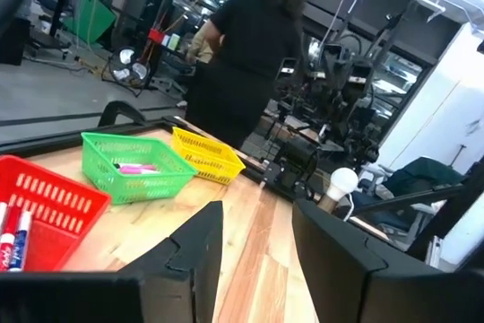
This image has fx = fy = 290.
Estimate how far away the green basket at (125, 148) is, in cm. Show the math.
True size: about 16.6 cm
Edge pixels: (82, 168), (193, 168)
Size in the image = 193 - 82 = 111 px
Depth = focal length * true size / size in the image = 290 * 16.6 / 111 = 43.4 cm
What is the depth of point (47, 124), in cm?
234.0
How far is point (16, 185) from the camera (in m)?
0.294
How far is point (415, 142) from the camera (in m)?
4.238
